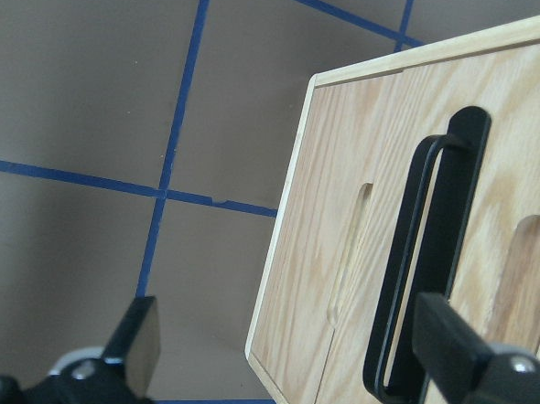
the handle seen at column 461, row 145 L-R distance from jaws:
right: 10.4 centimetres
the handle seen at column 461, row 145 offset from the gripper tips along pointing direction:
9.9 centimetres
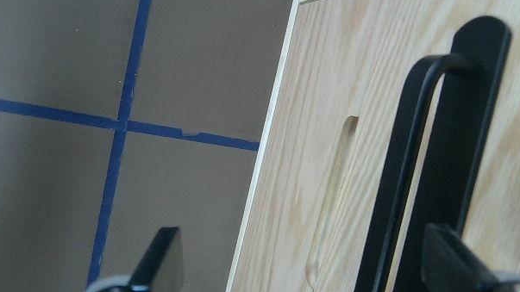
the handle seen at column 473, row 66 L-R distance from jaws:
right: 7.2 centimetres
the handle seen at column 473, row 66 offset from the gripper tips along pointing direction:
2.5 centimetres
